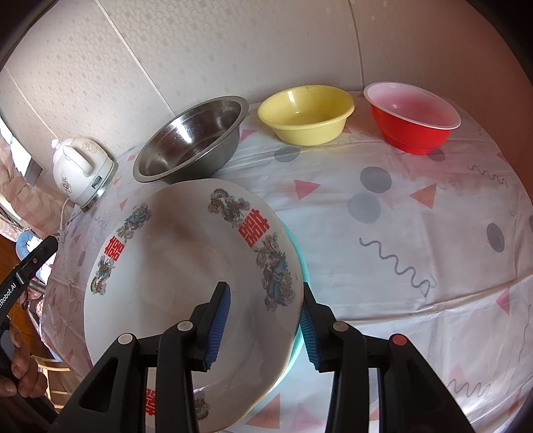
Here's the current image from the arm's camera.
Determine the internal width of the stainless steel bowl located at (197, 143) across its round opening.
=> 0.162 m
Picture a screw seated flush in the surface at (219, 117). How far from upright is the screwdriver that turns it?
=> 59 degrees
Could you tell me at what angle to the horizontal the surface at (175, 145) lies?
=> 62 degrees
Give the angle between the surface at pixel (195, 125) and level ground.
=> 59 degrees
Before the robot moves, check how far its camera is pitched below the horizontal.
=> 53 degrees
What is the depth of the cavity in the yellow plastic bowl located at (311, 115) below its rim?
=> 0.037 m
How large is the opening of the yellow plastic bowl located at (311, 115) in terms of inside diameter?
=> 0.109 m
